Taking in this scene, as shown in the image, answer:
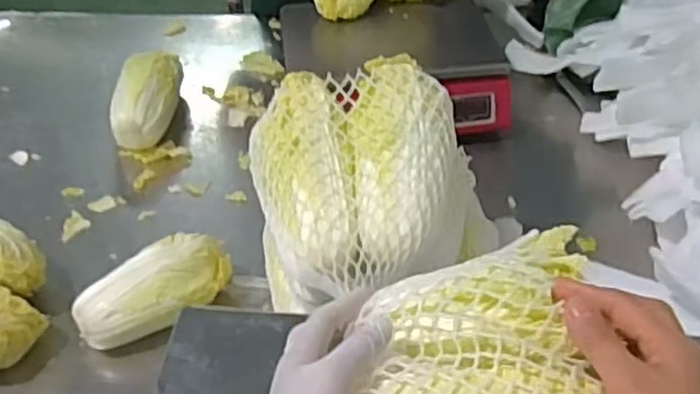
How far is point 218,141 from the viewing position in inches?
39.27

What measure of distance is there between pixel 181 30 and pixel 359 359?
969 millimetres

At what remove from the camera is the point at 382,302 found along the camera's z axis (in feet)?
1.501

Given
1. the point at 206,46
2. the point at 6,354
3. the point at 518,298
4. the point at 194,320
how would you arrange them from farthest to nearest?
the point at 206,46 > the point at 6,354 > the point at 194,320 > the point at 518,298

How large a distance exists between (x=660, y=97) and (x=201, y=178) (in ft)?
1.958

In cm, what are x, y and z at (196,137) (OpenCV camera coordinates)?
(-21.5, -8.4, 100.2)

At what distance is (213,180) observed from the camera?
3.093 ft

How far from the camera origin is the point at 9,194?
0.917 m

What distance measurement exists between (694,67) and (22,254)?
797 mm

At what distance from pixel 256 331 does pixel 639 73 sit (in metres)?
0.647

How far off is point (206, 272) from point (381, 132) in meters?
0.264

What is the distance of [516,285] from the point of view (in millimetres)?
436

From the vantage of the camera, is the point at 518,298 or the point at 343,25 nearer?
the point at 518,298

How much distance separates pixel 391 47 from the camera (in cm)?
105.3

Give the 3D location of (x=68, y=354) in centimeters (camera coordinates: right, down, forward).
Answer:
(-29.6, 16.6, 74.8)

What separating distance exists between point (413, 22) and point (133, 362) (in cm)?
62.6

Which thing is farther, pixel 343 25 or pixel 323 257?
pixel 343 25

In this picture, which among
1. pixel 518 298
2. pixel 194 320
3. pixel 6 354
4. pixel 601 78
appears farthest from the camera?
pixel 601 78

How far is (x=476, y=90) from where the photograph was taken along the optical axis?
0.964 m

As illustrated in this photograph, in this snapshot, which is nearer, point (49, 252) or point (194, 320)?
point (194, 320)

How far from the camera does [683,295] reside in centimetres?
69.0

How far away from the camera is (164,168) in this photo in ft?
3.119

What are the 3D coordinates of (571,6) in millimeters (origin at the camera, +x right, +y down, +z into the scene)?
(338, -291, 1086)
